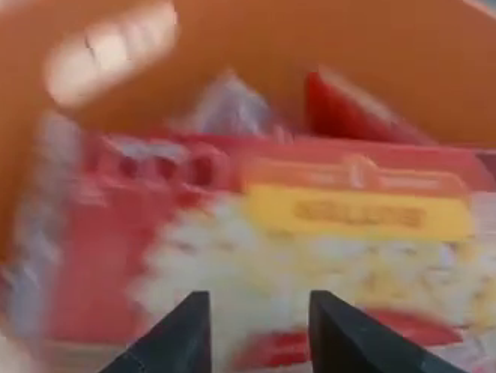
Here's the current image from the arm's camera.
If I wanted my jaws lined up with the top bag at <388, 253>, how far would I slide sideways? Round it. Right by 3 cm
With 1.3 cm more along my pointing direction, would I still be short of the top bag at <388, 253>? (Y/N) Y
